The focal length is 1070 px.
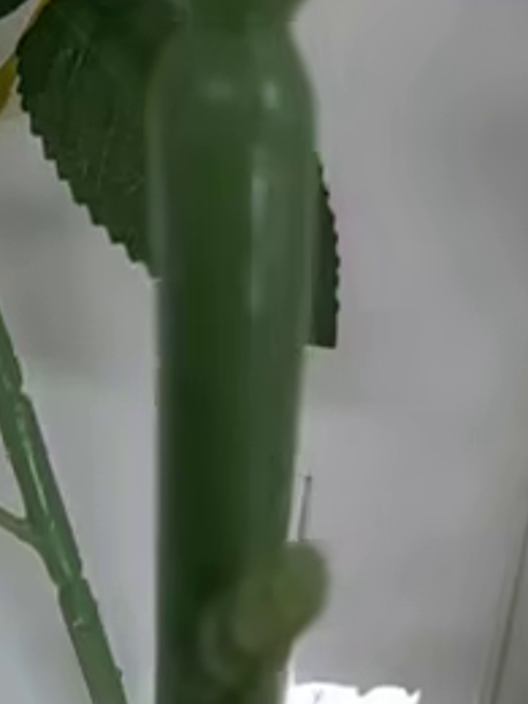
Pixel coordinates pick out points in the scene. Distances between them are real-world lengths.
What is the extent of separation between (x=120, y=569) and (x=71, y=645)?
16mm

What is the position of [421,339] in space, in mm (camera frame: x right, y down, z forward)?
(28, -2, 191)

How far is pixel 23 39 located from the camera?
156mm

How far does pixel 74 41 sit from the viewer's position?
14.8 cm

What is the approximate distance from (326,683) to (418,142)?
3.98 inches

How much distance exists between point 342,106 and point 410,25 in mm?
17

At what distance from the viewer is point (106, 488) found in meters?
0.18

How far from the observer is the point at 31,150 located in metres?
0.17

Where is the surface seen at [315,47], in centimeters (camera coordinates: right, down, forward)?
(0.8, -5.0, 17.5)

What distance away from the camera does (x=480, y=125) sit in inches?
7.31

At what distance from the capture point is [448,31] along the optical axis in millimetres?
180

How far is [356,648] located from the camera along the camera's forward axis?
0.661ft

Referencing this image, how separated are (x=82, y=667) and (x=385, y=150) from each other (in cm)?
10.4

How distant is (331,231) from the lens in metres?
0.18

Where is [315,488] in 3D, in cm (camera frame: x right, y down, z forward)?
(0.9, 2.5, 19.2)

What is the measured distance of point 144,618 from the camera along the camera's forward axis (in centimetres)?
18.6

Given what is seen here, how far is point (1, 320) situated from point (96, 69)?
4.5 centimetres
